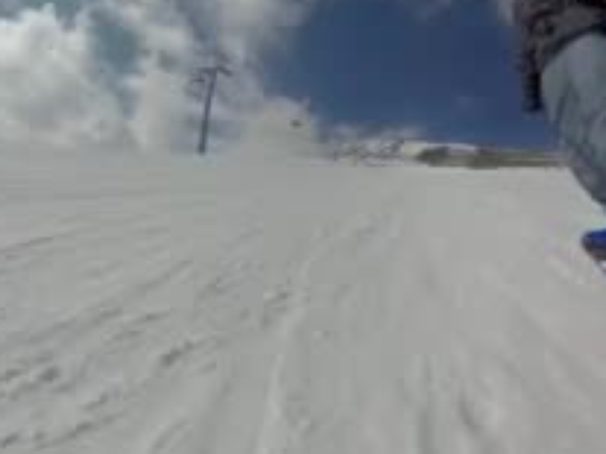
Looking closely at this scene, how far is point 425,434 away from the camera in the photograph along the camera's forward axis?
174 cm

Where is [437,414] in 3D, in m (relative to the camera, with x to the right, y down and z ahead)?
(0.43, 0.57, 1.84)

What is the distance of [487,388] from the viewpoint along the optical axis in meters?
1.95

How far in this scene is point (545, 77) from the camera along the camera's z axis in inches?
112

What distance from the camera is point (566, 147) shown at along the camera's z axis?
316cm

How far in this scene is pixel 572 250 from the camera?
12.6ft

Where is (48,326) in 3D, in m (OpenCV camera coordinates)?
(-0.88, 0.35, 2.76)

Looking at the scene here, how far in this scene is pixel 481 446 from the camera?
1631mm

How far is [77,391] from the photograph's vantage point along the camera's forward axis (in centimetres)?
219

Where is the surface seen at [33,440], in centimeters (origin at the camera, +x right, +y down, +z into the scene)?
(-62, 52, 189)

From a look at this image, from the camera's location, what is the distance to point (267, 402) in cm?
205

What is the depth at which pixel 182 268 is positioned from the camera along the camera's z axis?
12.6 ft
